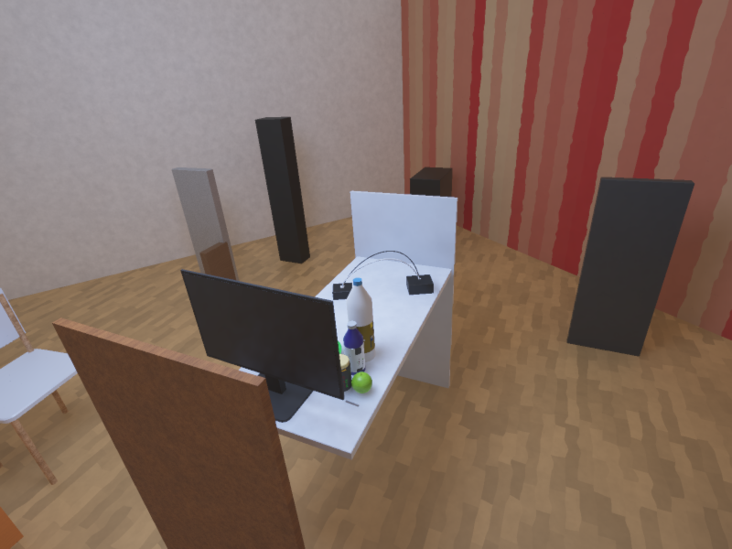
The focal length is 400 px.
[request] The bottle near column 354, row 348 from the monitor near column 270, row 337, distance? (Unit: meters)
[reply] 0.29
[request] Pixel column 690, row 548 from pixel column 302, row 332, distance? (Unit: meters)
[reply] 1.74
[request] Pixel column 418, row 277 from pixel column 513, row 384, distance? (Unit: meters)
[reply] 1.05
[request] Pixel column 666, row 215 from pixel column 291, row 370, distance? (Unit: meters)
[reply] 2.12
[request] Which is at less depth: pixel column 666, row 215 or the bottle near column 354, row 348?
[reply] bottle near column 354, row 348
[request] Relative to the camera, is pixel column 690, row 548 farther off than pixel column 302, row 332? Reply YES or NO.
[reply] YES
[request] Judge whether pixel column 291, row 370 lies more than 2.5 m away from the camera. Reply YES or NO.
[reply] NO
